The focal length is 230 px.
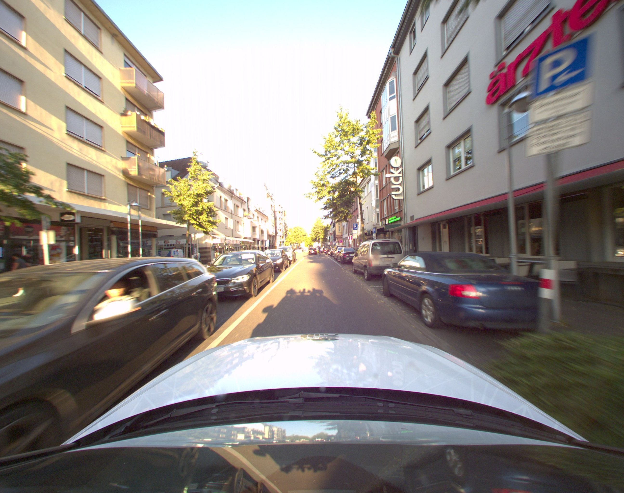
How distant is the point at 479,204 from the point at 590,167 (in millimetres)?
2806

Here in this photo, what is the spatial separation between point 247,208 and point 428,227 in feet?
135

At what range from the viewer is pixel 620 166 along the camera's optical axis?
167 inches

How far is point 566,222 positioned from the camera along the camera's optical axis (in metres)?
6.20

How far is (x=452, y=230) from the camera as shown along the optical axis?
37.3ft

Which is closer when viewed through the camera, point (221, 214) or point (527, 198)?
point (527, 198)

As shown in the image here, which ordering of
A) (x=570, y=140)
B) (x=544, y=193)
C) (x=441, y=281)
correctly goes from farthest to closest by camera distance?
(x=544, y=193), (x=441, y=281), (x=570, y=140)

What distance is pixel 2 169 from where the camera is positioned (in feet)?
22.2

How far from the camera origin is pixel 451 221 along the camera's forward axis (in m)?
11.2

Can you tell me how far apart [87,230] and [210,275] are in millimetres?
16517

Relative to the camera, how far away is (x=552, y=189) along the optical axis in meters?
4.65

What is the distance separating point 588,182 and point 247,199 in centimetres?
4896

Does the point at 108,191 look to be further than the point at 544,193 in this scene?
Yes

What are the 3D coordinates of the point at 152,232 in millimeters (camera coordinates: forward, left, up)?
(18756, 13134, 1002)

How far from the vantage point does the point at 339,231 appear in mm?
63936

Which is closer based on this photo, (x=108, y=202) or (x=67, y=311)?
(x=67, y=311)

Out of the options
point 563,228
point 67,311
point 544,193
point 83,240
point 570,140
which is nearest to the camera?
point 570,140

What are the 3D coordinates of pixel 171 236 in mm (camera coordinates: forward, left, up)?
(29842, 18574, 1083)

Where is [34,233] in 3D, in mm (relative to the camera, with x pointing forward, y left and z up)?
(10896, 13180, 555)

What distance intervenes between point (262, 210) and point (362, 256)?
5458cm

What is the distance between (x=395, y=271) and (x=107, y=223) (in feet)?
56.3

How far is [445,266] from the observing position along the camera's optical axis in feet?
14.4

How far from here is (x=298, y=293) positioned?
7834mm
